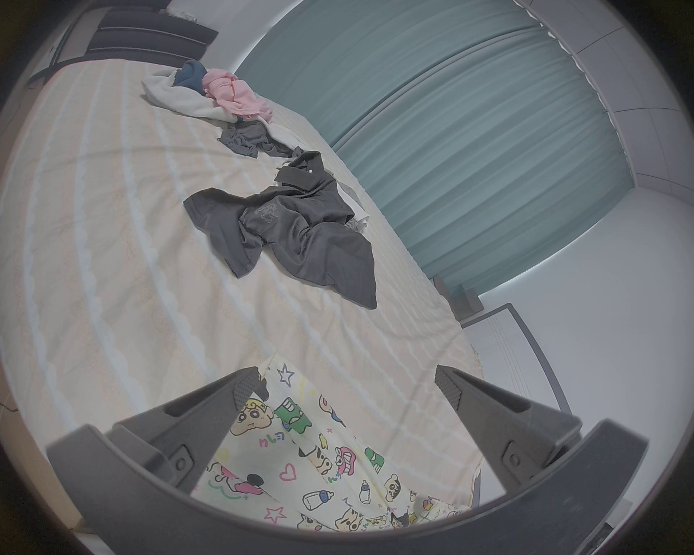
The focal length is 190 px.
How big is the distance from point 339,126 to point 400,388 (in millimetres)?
1676

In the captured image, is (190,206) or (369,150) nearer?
(190,206)

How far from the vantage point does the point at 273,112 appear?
0.70 meters

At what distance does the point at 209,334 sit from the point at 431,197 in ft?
4.94

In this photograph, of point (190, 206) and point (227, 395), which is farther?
point (190, 206)

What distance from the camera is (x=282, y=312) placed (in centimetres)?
26.0

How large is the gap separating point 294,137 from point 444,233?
1.26m

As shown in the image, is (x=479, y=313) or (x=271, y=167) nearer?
(x=271, y=167)

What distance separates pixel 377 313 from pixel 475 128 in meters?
1.50

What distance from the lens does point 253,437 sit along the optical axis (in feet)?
0.44

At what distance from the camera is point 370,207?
1.01 metres

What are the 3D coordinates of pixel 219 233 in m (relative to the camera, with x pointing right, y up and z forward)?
(-0.158, 0.055, 0.204)

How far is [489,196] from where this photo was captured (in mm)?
1116

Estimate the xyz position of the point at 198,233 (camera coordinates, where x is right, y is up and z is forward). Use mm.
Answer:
(-201, 60, 212)

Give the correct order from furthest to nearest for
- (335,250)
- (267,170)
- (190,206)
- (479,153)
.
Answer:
(479,153) → (267,170) → (335,250) → (190,206)

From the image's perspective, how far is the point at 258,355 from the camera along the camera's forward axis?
0.662ft

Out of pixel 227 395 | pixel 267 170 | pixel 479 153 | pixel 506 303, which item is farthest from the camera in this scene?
pixel 506 303

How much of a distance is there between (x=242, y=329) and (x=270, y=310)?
0.05 m

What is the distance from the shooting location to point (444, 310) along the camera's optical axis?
3.015 ft

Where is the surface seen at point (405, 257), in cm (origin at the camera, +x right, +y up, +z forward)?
(34.1, 11.6, 105.2)

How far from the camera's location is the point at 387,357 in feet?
1.32

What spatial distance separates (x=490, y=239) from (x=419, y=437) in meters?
1.51

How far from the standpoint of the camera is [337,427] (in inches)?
7.99
